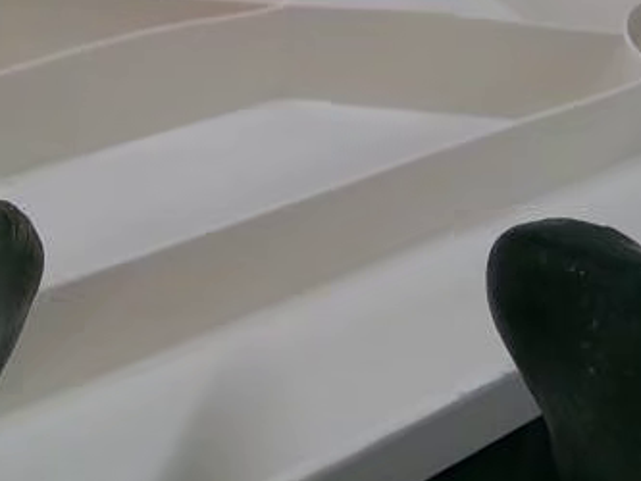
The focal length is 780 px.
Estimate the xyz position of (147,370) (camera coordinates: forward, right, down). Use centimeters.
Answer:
(16.6, -3.7, 2.8)

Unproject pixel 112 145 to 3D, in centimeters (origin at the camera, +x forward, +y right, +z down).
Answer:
(20.9, -5.7, -2.6)

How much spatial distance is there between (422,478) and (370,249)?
0.053m

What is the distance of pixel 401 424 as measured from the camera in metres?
0.144

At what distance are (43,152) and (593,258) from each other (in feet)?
0.497

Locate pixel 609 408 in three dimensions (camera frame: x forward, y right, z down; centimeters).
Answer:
(8.3, 2.8, 1.6)

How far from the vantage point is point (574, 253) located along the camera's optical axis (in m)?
0.092

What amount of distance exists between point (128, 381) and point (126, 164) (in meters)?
0.067

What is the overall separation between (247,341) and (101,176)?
6.3 centimetres

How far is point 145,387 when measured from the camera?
163 millimetres

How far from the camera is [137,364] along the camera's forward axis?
0.166 m

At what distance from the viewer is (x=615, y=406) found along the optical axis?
8.2cm

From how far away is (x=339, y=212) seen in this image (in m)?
0.175

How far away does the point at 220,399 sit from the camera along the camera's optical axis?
0.540ft

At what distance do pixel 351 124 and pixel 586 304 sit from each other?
0.149 m

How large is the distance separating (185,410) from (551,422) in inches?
3.41

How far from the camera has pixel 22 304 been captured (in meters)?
0.095

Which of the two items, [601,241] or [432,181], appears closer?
[601,241]

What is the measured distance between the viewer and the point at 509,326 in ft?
0.342

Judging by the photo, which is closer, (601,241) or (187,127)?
(601,241)
